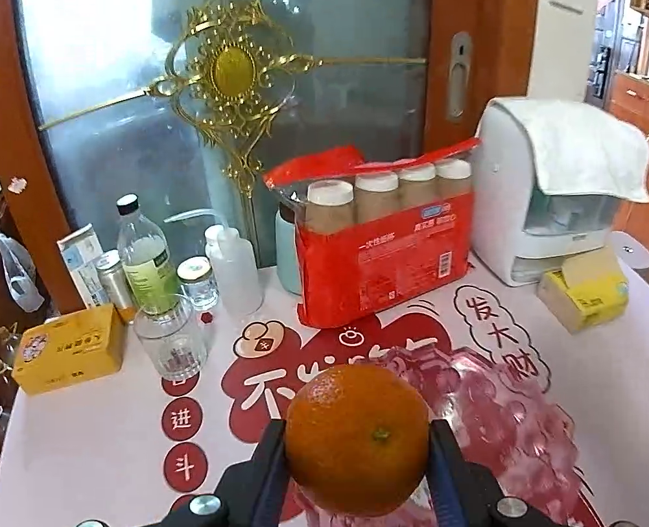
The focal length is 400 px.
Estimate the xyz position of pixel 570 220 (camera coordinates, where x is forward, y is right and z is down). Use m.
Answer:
(0.544, 0.384, -0.083)

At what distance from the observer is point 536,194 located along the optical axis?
49.5 cm

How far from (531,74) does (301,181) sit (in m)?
0.471

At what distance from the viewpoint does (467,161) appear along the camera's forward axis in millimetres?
556

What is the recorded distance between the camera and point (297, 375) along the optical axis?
19.25 inches

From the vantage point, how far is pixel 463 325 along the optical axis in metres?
0.546

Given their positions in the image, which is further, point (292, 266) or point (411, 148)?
point (411, 148)

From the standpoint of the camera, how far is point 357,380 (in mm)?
111

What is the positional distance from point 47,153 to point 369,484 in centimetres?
63.9

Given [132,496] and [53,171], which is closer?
[132,496]

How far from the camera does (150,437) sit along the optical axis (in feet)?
1.368

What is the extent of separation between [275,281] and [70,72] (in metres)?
0.475

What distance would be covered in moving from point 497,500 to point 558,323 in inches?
22.35

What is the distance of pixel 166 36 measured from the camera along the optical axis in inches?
18.29

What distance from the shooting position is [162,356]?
462 millimetres

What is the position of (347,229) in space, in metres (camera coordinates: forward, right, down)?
(0.472, 0.027, -0.040)
